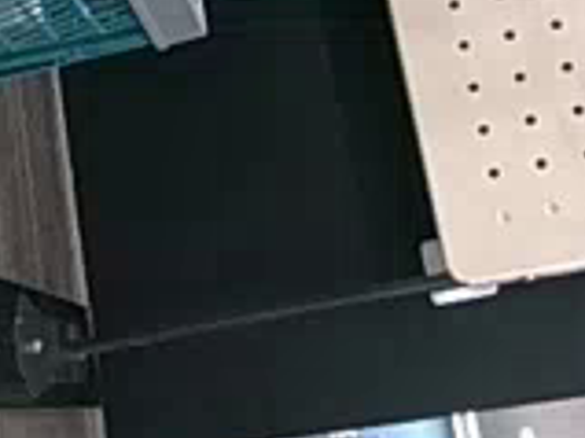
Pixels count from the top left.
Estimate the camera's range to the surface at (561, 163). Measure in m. 0.528 m
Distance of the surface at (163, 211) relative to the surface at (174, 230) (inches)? 0.7 in
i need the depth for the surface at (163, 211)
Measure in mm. 621 mm
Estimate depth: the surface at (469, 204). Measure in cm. 52.9 cm
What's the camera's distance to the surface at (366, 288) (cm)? 54.7 cm
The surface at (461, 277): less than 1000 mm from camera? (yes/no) yes
